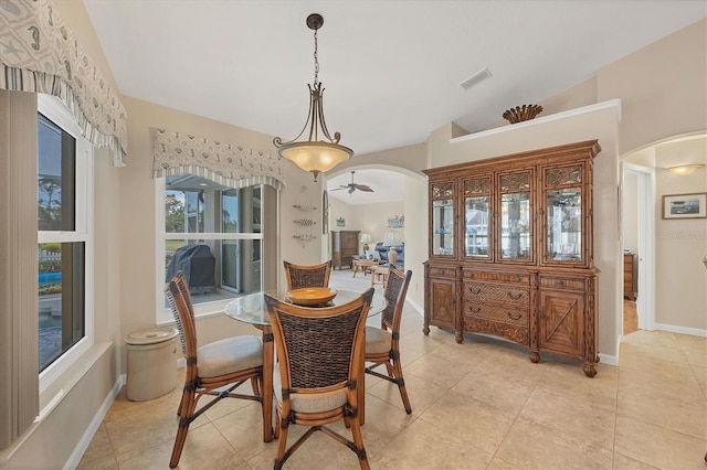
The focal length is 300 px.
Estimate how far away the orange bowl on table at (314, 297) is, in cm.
206.2
